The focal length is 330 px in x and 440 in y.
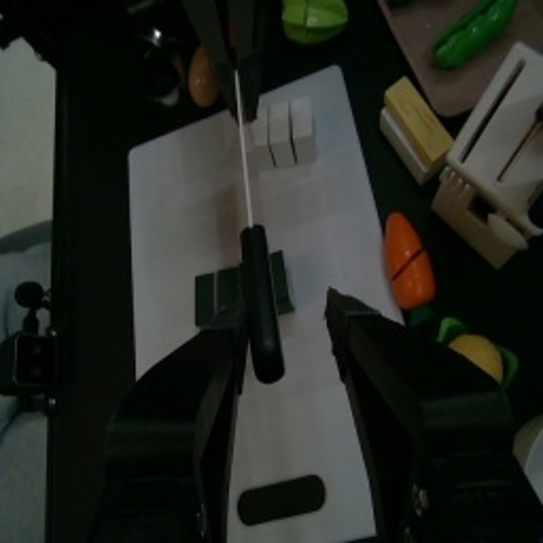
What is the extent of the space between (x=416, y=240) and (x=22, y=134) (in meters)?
1.840

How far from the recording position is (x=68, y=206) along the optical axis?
0.432 m

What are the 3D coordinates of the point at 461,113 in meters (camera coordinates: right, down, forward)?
(0.193, -0.121, 0.338)

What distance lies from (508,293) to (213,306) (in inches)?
10.52

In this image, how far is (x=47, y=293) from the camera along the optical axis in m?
0.403

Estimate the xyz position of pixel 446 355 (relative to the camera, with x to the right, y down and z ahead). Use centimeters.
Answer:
(4.6, 1.7, 8.8)

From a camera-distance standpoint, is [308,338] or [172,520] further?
[308,338]

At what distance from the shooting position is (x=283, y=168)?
371 millimetres

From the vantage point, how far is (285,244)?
1.151 ft

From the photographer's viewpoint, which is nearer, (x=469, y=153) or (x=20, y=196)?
(x=469, y=153)

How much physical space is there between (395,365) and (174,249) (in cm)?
32.8

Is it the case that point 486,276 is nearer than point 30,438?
Yes

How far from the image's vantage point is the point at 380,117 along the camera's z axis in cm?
34.7

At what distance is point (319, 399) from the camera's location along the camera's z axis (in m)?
0.310

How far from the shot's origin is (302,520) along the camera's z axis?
0.292m

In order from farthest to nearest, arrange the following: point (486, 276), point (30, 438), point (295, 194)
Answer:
1. point (30, 438)
2. point (295, 194)
3. point (486, 276)

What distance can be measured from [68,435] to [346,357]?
0.356 metres

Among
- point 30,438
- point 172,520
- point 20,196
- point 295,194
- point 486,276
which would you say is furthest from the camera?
point 20,196

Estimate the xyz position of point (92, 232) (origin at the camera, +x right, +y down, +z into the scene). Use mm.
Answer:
(-225, -36, 413)

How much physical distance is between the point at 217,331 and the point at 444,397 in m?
0.067

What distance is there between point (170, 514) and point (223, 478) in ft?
0.127

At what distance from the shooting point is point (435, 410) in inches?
2.86

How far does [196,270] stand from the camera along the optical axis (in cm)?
36.7
